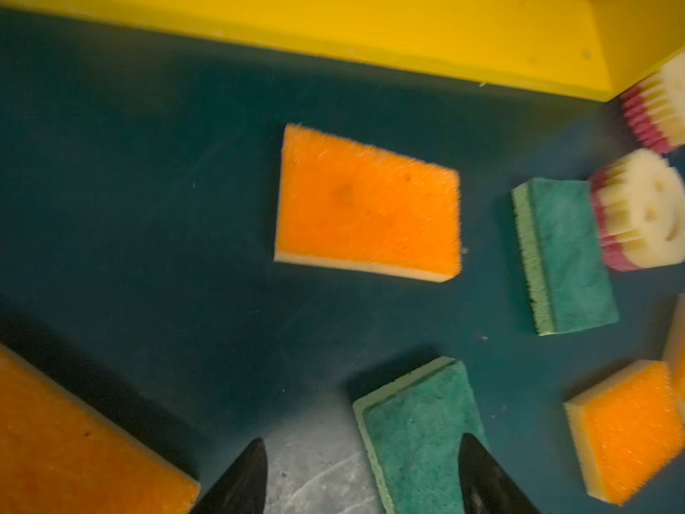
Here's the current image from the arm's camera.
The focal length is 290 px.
Question: Does the spot at 224,103 lie farther from the camera than the spot at 47,430? Yes or no?
Answer: yes

Question: Determine the distance from the spot at 99,31 to the spot at 224,103. In centimetres, please. Answer in a sentence.
Answer: The segment joining the spot at 99,31 and the spot at 224,103 has a length of 6.4 cm.

Question: Please report the distance between the lens and the spot at 84,224. In centimetres, please. Answer in a sentence.
Answer: The distance between the lens and the spot at 84,224 is 14.9 cm.

Question: Give the 3D distance separating the spot at 84,224 and the spot at 284,304. In centimetres, please. Reply in plain English.
Answer: Straight-line distance, the spot at 84,224 to the spot at 284,304: 10.1 cm.

Question: Give me the range from the camera to the spot at 390,277. In centimetres, please. Answer in a sentence.
Answer: The range from the camera to the spot at 390,277 is 19.2 cm.

Question: Tell me the distance between the spot at 390,277 and the spot at 47,430. In centimetres, please. Answer in a sentence.
Answer: The Euclidean distance from the spot at 390,277 to the spot at 47,430 measures 17.3 cm.

Question: At what distance from the camera does the spot at 284,304 appear? In centimetres, please. Answer in a sentence.
Answer: The spot at 284,304 has a depth from the camera of 16.7 cm.

Question: Estimate the camera's range to the spot at 102,28. In centimetres, please. Answer in a sentence.
Answer: The depth at the spot at 102,28 is 17.1 cm.

